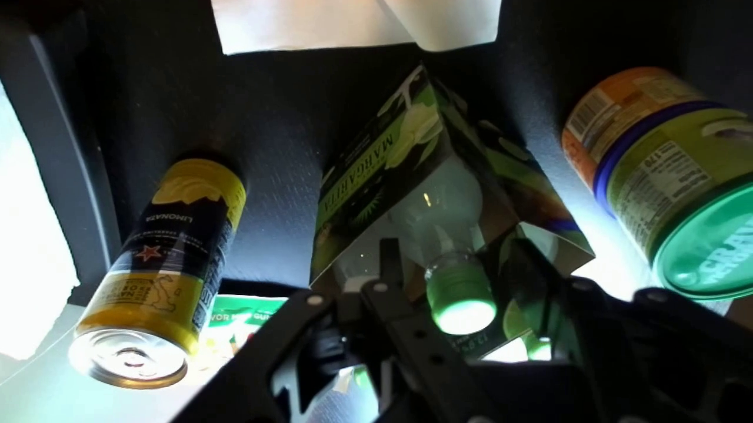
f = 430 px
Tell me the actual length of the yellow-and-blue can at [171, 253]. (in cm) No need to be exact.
15 cm, roughly.

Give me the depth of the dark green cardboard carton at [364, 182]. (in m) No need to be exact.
The dark green cardboard carton at [364, 182] sits about 0.23 m away.

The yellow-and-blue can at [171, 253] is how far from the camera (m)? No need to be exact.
Estimated at 0.23 m.

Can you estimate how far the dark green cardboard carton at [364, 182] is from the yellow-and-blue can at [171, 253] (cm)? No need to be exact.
Just about 11 cm.

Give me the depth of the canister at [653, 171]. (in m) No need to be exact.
Maybe 0.22 m.

